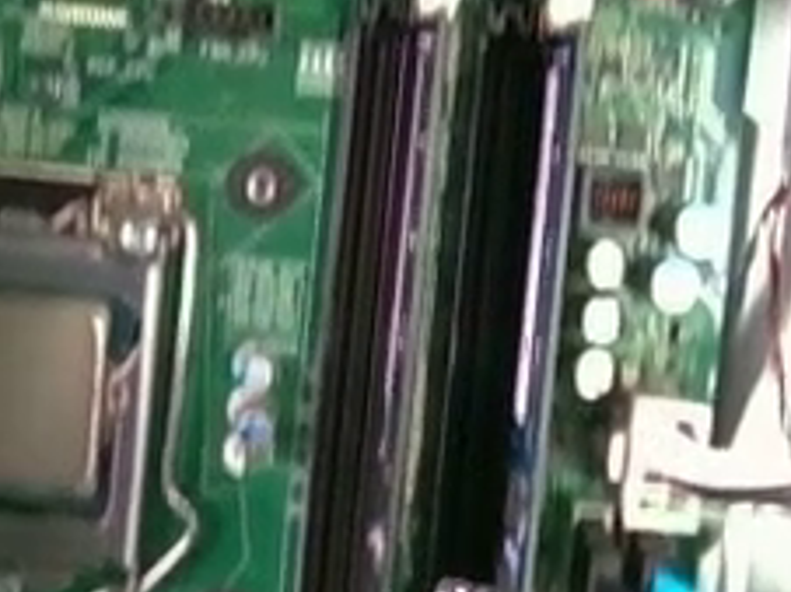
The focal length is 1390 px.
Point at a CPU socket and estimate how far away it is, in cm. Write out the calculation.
Pixel: (36, 278)
Edge pixels: (11, 578), (42, 169)
Size in pixels = √((42 - 11)² + (578 - 169)²) = 410 px
Actual size ≈ 6.9 cm
Distance from the camera = focal length × actual size / size in pixels = 1390 × 6.9 / 410 = 23.4 cm
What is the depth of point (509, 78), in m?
0.22
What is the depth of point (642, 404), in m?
0.22
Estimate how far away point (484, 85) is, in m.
0.23
